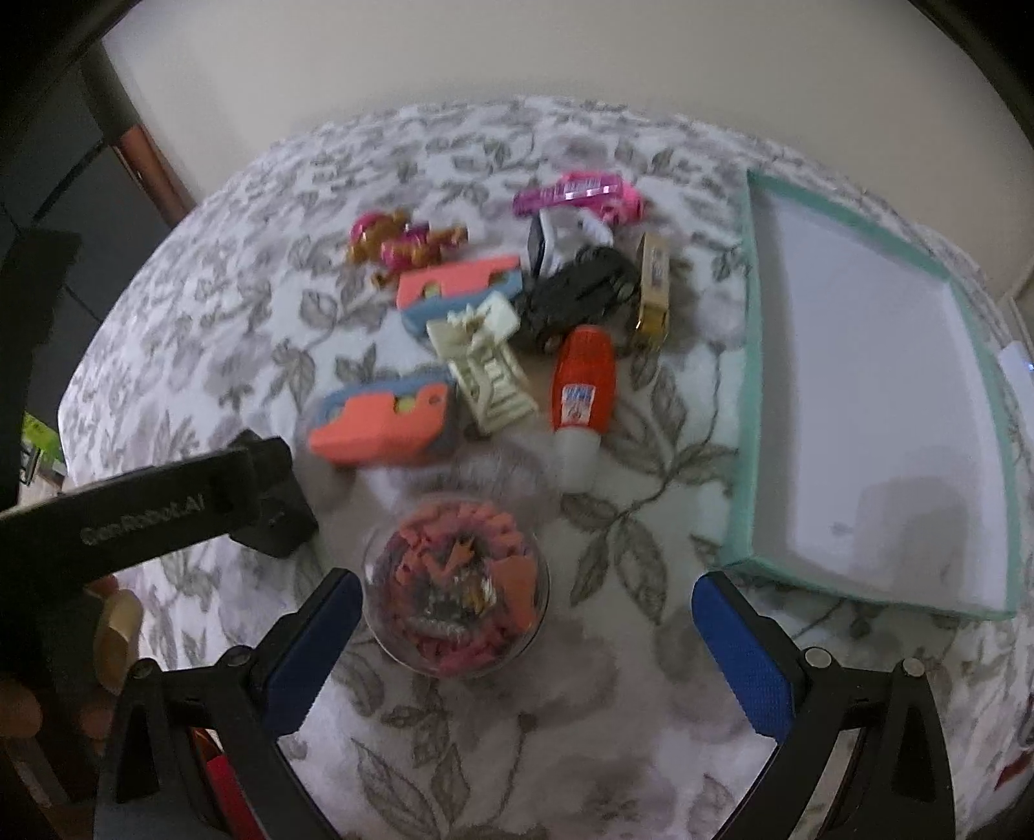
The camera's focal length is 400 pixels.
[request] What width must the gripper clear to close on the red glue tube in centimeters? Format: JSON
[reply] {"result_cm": 2.6}
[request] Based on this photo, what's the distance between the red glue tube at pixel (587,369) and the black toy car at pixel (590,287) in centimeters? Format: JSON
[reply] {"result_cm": 4.4}
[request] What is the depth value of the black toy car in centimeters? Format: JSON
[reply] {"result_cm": 17.7}
